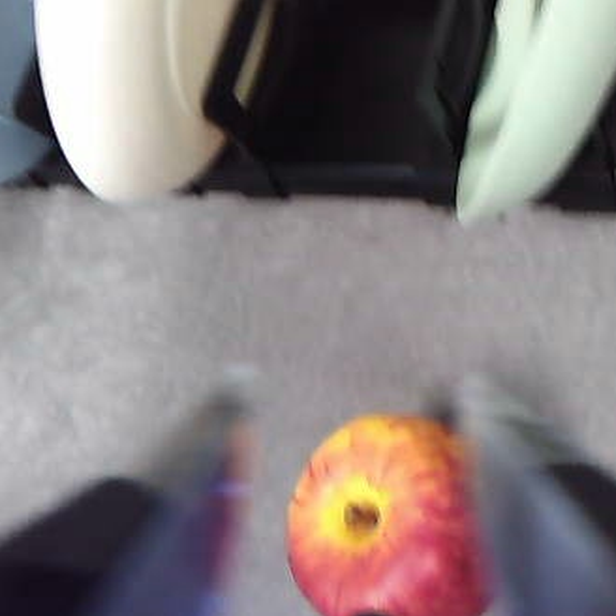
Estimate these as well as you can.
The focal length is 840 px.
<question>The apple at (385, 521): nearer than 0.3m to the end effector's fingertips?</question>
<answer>Yes</answer>
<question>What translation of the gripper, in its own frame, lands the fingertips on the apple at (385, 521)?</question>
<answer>0.009m to the right, then 0.103m down, then 0.094m forward</answer>
